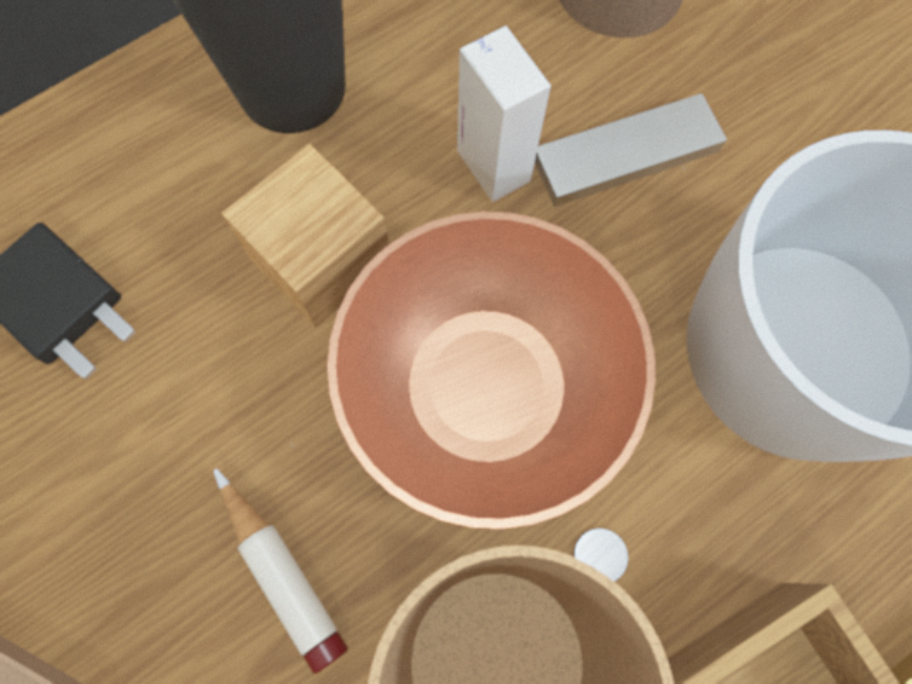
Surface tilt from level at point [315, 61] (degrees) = 84
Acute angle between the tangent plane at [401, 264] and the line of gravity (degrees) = 20
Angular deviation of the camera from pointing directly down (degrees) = 17
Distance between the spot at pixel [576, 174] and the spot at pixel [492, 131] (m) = 0.058
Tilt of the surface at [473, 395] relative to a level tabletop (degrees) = 0
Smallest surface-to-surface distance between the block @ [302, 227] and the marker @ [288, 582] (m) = 0.072
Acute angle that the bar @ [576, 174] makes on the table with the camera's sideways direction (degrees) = 20
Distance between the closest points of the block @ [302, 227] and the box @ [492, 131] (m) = 0.055
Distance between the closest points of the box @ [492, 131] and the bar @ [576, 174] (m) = 0.006
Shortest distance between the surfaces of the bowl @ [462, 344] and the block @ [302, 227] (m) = 0.009
